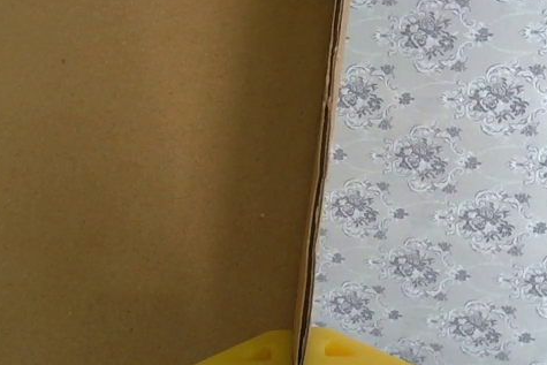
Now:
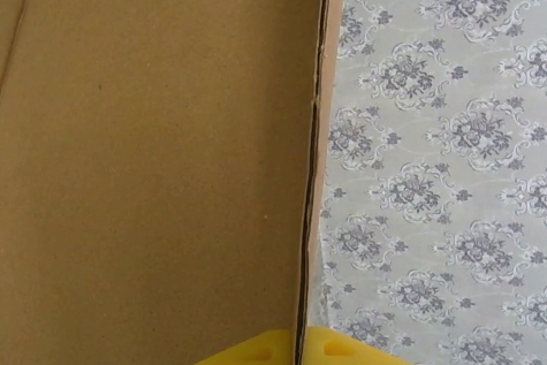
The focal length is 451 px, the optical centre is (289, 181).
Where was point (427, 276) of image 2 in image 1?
[424, 246]
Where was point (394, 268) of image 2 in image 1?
[389, 236]
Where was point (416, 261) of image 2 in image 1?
[414, 230]
